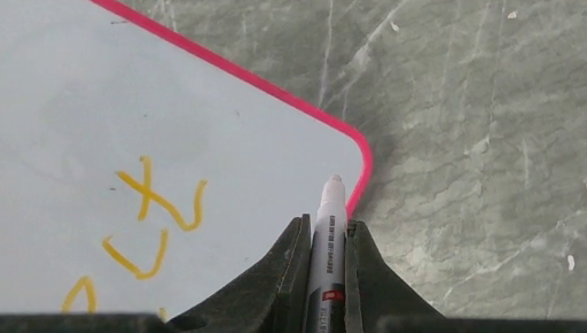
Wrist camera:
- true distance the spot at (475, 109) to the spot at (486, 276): 0.102 metres
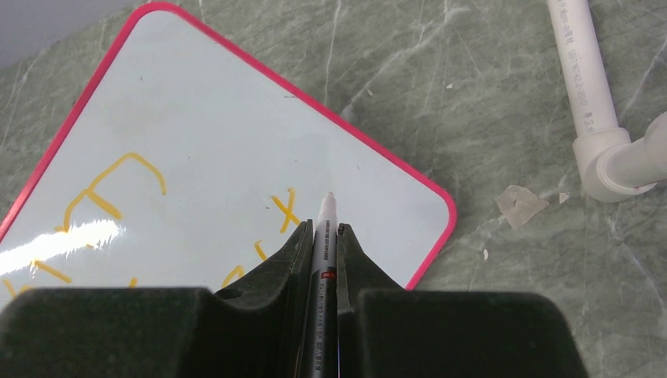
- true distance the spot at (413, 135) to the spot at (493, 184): 0.084 metres
